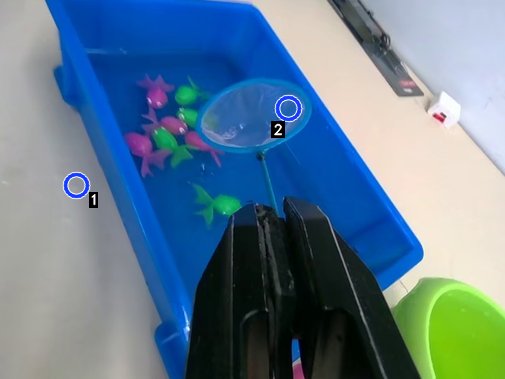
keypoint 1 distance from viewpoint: 0.233 meters.
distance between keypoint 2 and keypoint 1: 0.167 meters.
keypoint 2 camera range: 0.205 meters.
